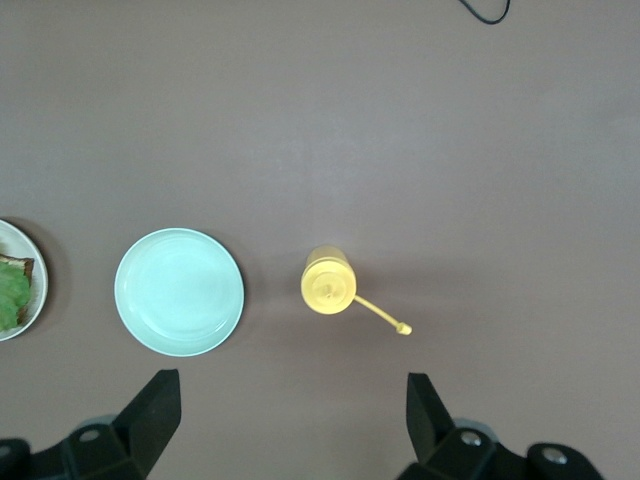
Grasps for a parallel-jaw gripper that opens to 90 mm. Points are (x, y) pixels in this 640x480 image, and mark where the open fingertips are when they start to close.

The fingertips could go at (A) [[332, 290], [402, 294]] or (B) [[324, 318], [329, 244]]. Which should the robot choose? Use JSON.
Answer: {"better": "B", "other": "finger_hits_object"}

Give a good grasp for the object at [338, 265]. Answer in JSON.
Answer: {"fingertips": [[294, 278], [364, 285]]}

